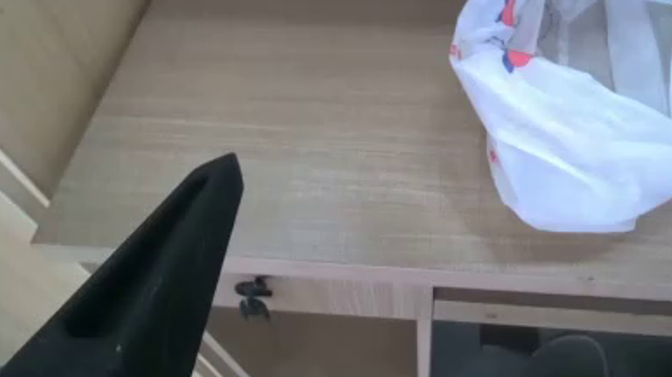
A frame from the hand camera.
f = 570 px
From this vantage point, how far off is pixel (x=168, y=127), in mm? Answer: Pixel (x=168, y=127) sits about 522 mm away.
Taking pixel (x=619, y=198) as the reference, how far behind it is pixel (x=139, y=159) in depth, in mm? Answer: It's 126 mm farther away.
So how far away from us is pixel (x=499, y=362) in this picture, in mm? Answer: Around 1048 mm.
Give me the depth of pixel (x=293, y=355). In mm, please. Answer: It's 983 mm away.
